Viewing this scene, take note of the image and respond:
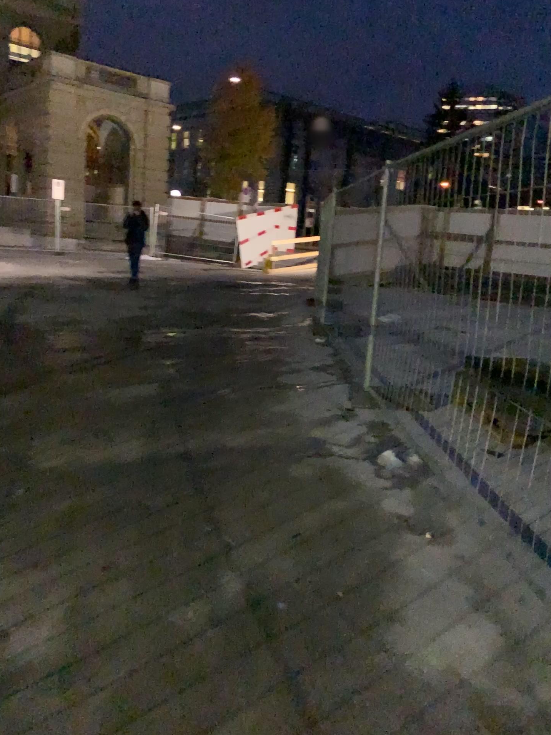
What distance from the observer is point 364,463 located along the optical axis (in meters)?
3.82

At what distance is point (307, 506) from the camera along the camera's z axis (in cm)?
319

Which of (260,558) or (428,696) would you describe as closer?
(428,696)

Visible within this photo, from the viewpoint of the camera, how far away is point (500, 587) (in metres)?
2.53

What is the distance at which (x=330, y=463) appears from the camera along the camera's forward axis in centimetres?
380

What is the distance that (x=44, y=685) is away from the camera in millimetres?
1876

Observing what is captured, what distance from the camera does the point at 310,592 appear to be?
2.44 metres

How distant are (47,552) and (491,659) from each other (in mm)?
1791

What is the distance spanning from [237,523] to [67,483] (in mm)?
1008

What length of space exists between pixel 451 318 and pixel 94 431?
2435 mm

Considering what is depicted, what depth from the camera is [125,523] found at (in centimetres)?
290

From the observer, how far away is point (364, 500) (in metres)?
3.29

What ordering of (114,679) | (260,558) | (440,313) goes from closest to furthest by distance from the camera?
(114,679) → (260,558) → (440,313)

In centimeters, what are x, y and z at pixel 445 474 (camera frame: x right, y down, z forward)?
(101, 63, 364)

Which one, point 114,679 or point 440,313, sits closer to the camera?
point 114,679

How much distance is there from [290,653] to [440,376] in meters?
1.83

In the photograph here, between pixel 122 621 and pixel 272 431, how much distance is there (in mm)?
2258

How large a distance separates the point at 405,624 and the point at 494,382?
3.60ft

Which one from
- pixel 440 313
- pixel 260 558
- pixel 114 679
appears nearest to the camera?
pixel 114 679

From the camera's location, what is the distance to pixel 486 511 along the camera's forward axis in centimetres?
311

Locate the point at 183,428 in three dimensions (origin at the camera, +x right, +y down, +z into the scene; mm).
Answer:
(-649, 428, 4314)

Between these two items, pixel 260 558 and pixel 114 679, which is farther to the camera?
pixel 260 558

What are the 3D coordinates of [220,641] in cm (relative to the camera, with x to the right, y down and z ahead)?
(-19, 94, 212)
